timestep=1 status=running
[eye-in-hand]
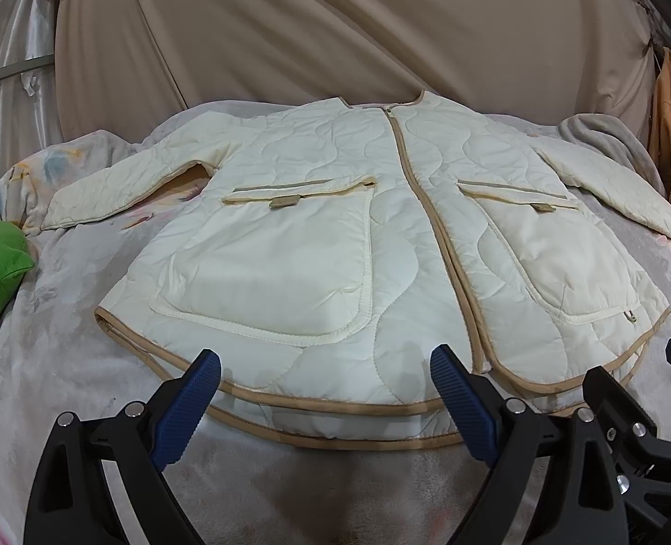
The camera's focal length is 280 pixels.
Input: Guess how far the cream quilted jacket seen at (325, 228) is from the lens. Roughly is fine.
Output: 258 millimetres
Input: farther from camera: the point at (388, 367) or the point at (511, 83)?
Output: the point at (511, 83)
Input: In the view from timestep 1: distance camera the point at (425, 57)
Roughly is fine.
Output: 422 millimetres
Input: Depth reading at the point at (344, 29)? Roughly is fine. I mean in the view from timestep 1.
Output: 385 millimetres
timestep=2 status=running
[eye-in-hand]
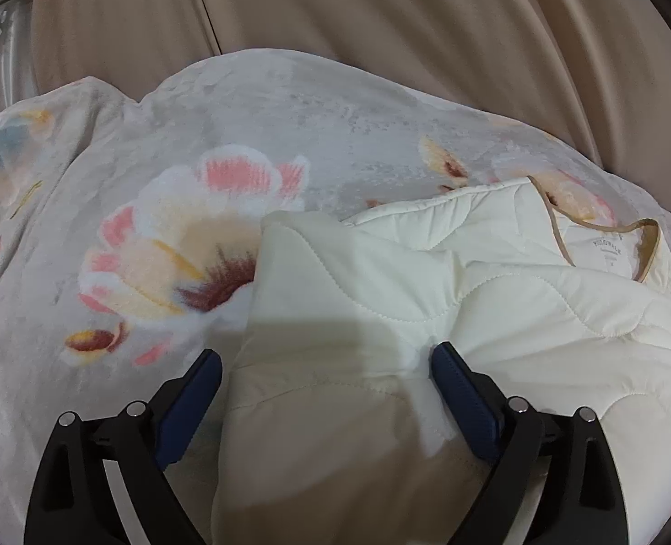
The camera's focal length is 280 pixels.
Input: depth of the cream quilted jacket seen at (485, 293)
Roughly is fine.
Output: 123 millimetres
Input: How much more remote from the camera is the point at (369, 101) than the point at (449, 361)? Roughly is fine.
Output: 178 millimetres
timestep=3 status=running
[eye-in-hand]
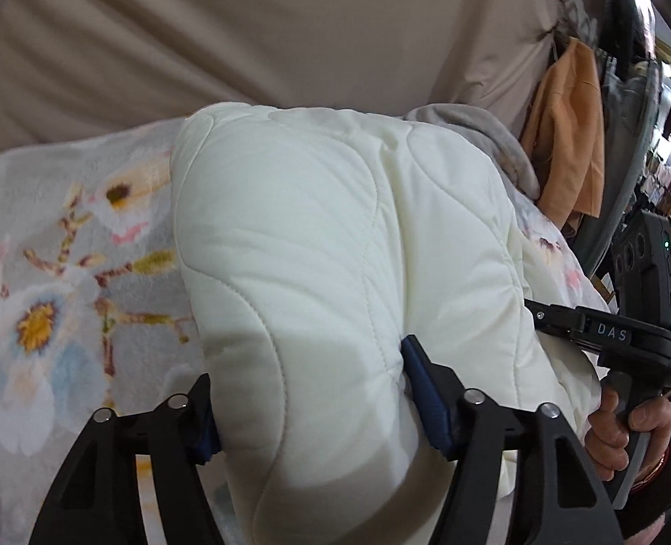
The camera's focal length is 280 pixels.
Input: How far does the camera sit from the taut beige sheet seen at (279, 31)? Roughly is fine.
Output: 303 millimetres
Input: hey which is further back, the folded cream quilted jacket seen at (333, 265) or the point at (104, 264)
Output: the point at (104, 264)
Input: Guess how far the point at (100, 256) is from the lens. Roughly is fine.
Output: 223 millimetres
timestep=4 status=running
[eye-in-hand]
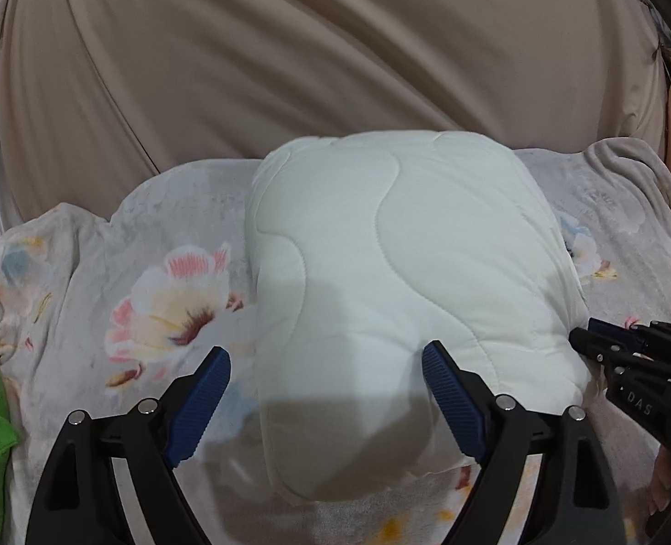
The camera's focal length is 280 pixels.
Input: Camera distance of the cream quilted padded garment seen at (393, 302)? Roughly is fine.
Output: 123 millimetres
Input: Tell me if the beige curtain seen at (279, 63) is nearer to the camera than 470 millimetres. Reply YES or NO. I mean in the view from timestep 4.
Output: YES
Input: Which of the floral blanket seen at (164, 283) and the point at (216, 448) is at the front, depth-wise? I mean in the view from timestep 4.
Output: the point at (216, 448)
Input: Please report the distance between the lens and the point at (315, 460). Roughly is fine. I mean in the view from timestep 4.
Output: 97 millimetres
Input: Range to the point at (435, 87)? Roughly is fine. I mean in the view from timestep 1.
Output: 476 millimetres
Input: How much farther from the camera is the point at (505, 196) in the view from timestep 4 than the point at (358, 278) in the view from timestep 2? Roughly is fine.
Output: 37 millimetres
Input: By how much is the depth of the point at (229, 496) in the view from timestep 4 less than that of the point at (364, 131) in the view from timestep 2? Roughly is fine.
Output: 117 millimetres
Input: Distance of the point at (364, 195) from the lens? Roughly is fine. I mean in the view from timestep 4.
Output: 152 millimetres
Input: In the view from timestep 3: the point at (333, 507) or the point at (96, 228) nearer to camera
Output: the point at (333, 507)
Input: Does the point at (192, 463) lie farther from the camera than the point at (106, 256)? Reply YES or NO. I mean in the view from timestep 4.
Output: NO
